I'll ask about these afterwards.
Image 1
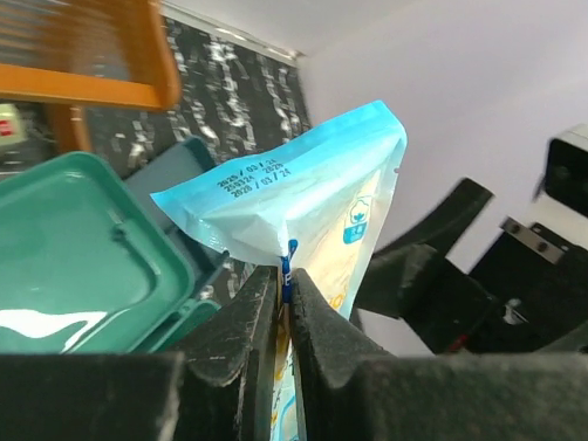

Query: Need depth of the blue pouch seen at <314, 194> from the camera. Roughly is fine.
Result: 6 inches
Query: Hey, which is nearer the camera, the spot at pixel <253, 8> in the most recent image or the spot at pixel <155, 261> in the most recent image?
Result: The spot at pixel <155, 261> in the most recent image
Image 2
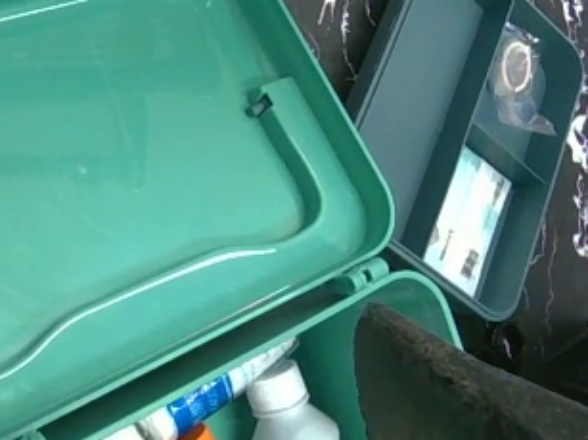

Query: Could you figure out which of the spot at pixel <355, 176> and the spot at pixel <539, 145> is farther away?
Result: The spot at pixel <539, 145>
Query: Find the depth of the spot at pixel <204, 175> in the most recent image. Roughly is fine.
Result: 12 inches
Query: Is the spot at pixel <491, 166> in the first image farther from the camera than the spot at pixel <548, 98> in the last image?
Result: Yes
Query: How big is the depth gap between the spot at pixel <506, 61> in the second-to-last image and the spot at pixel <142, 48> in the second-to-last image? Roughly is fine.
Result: 17 inches
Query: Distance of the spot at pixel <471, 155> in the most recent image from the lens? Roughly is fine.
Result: 20 inches
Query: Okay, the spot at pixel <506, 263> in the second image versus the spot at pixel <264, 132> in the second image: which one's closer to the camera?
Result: The spot at pixel <264, 132> in the second image
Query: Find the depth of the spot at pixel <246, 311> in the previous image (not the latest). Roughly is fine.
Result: 4 inches
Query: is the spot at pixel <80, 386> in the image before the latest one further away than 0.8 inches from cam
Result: Yes
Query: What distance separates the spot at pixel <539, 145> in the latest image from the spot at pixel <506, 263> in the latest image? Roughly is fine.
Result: 3 inches
